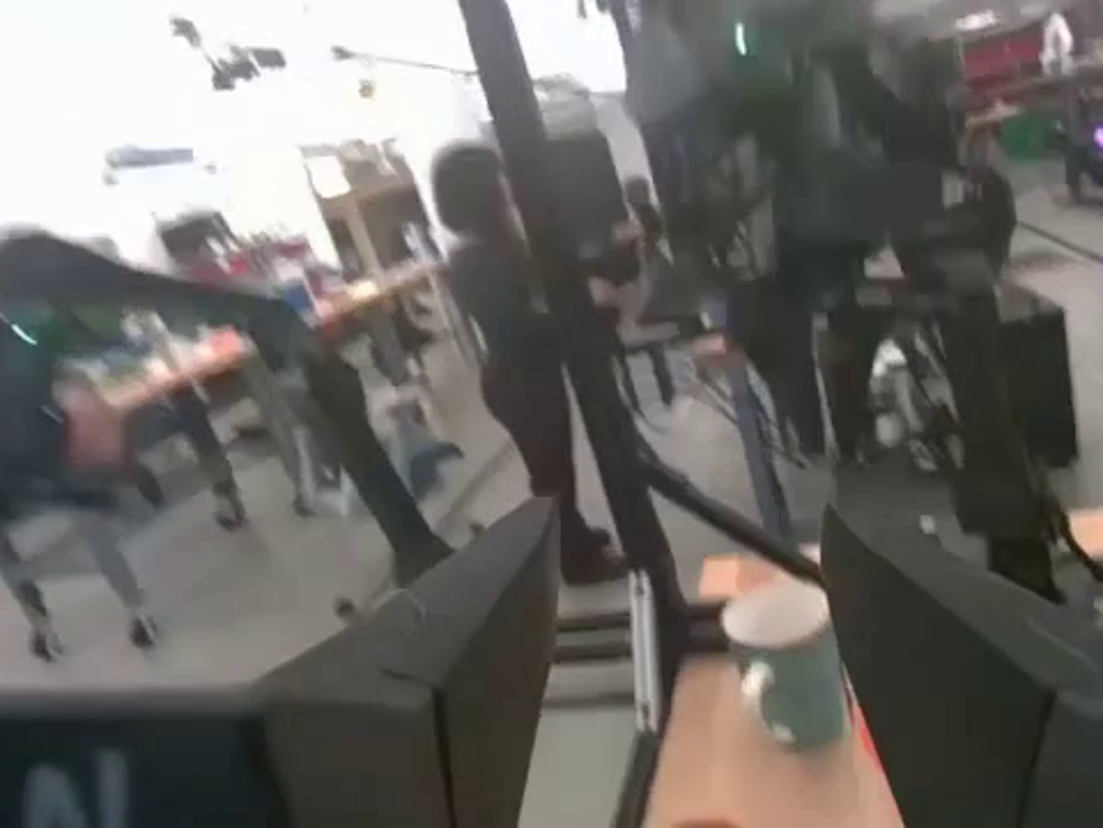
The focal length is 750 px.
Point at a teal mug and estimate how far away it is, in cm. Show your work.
Pixel: (775, 619)
Endpoints: (767, 584), (811, 748)
Apparent size = √((811 - 767)² + (748 - 584)²) = 170 px
Actual size ≈ 14.0 cm
Distance = focal length · actual size / apparent size = 750 · 14.0 / 170 = 61.8 cm
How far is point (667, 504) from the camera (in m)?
0.80
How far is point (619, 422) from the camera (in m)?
0.70
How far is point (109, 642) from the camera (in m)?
3.16
